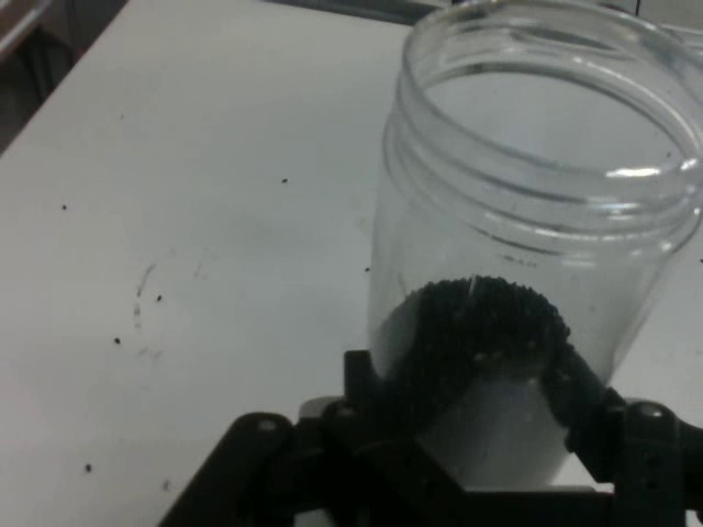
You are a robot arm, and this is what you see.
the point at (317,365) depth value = 29.1 centimeters.
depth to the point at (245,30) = 49.0 centimeters.
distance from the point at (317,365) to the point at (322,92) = 22.0 centimeters.
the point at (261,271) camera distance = 32.6 centimeters.
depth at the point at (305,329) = 30.4 centimeters.
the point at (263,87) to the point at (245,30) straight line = 7.6 centimeters.
